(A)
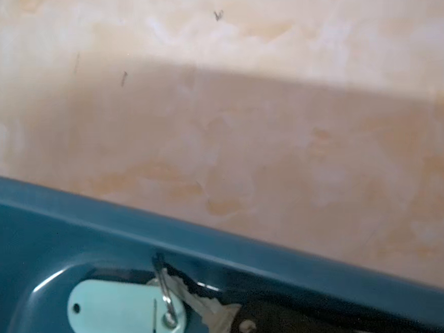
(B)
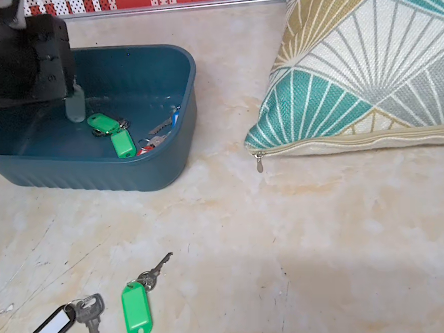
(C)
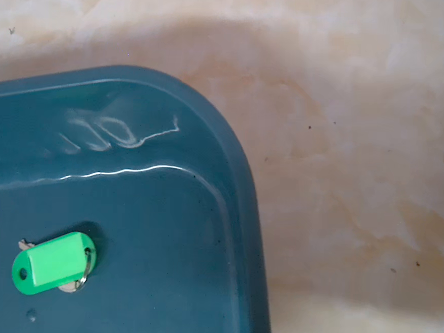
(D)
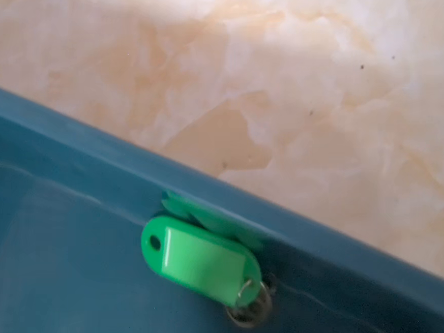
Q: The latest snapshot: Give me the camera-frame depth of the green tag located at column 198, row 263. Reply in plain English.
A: I'd estimate 11.0cm.
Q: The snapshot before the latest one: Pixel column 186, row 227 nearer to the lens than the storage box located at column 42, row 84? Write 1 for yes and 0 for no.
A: 0
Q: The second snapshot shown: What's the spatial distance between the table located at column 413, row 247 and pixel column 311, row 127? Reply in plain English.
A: That's roughly 13.7cm.
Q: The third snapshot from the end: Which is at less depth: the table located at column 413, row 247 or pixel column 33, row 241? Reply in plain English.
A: the table located at column 413, row 247
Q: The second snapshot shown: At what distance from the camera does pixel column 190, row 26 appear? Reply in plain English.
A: Estimated at 55.6cm.
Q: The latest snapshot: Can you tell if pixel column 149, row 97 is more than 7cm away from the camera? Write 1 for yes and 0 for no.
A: 1
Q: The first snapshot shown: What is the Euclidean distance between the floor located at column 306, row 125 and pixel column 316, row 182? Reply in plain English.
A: Somewhere around 2.1cm.
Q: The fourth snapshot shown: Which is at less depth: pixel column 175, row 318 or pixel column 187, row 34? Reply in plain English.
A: Should be pixel column 175, row 318.
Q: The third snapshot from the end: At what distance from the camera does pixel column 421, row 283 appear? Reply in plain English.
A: It's about 27.9cm away.
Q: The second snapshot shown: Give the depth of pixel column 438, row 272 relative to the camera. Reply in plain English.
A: The camera is 28.2cm from pixel column 438, row 272.
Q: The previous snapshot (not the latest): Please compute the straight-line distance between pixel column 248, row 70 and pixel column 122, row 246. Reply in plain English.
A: Close to 10.7cm.
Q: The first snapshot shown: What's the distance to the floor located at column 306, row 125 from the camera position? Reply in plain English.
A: Somewhere near 13.6cm.
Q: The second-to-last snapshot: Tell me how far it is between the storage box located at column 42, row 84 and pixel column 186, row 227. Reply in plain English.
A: It comes to 8.3cm.
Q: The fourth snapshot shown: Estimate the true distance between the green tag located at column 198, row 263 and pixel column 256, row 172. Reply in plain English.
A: It's about 4.3cm.
